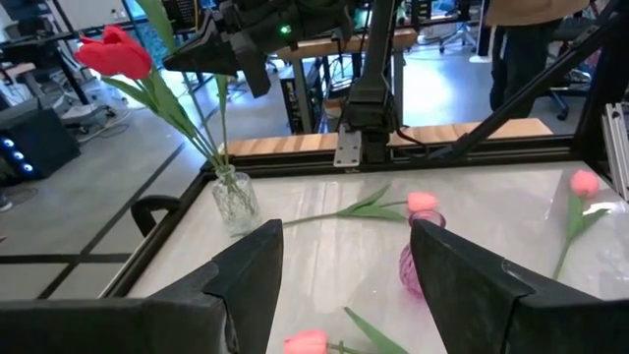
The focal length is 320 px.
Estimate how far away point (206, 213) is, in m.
0.589
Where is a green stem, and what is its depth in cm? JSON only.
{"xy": [568, 241], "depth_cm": 41.4}
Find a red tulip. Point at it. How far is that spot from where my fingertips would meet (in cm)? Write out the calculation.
Where the fingertips would meet: at (347, 235), depth: about 11.0 cm
Red tulip: at (114, 55), depth: about 32.3 cm
Forward = object depth - fingertip depth = 32.3 - 11.0 = 21.3 cm
Right of the fingertips: about -21.9 cm
Down from the fingertips: about -14.7 cm
Total distance = sqrt(forward^2 + right^2 + down^2) = sqrt(21.3^2 + (-21.9)^2 + (-14.7)^2) = 33.9 cm
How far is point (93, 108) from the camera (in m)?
3.702
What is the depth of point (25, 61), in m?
3.175
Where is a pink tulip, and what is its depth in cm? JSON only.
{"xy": [584, 183], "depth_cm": 46.8}
